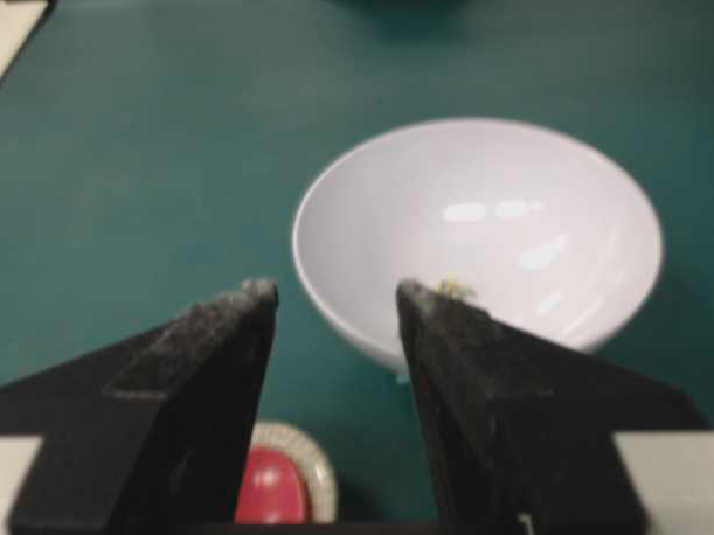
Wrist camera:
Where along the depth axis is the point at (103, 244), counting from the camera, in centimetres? 44.2
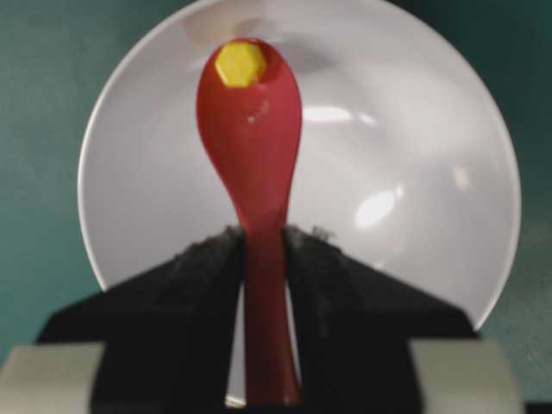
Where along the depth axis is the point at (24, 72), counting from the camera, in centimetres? 27.0
